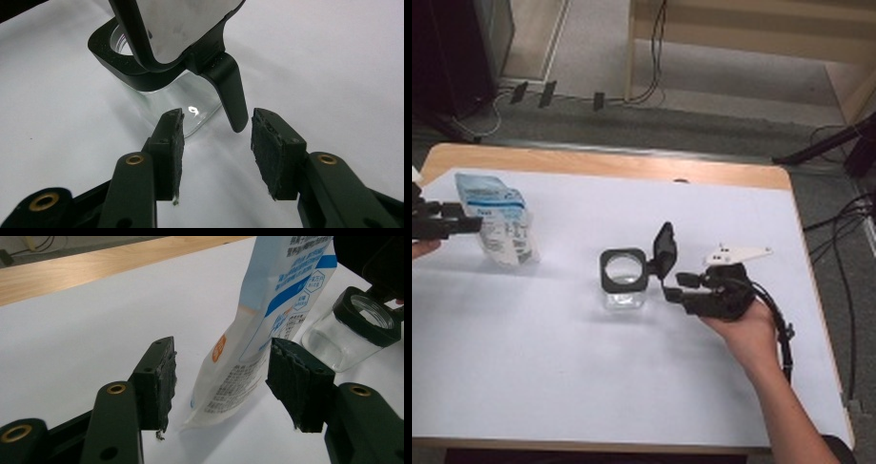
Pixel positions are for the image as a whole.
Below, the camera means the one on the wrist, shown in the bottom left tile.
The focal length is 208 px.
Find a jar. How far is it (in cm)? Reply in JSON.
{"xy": [352, 331], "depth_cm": 24.0}
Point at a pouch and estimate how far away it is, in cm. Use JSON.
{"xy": [267, 317], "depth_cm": 10.5}
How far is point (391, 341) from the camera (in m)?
0.225
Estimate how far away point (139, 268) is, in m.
0.304
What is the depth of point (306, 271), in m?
0.107
